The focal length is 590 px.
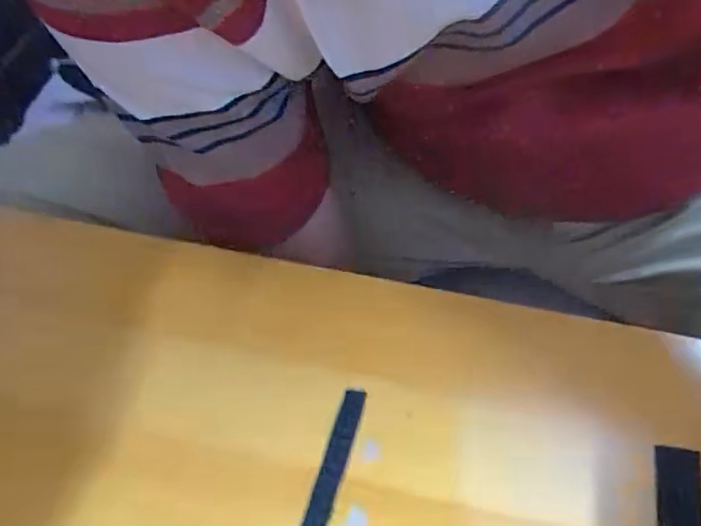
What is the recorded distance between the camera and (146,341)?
0.304 metres

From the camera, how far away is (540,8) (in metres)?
0.224

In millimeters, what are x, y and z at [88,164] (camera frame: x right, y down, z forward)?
(-173, -65, 418)

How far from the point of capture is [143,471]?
0.893 feet

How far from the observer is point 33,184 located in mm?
392

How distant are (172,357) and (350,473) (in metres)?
0.108

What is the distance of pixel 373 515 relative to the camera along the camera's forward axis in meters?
0.238

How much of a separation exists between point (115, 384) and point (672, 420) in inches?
10.21

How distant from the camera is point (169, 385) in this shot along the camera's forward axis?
290mm

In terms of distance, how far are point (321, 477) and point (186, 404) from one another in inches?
3.10

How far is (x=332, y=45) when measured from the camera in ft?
0.801

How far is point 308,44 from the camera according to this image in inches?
10.19

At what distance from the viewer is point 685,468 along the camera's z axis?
0.232 metres

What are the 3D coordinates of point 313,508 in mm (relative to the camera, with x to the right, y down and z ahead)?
(-15, 102, 242)

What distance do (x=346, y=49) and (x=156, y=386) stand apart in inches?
6.99

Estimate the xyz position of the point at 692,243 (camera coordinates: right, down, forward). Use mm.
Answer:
(246, -14, 400)
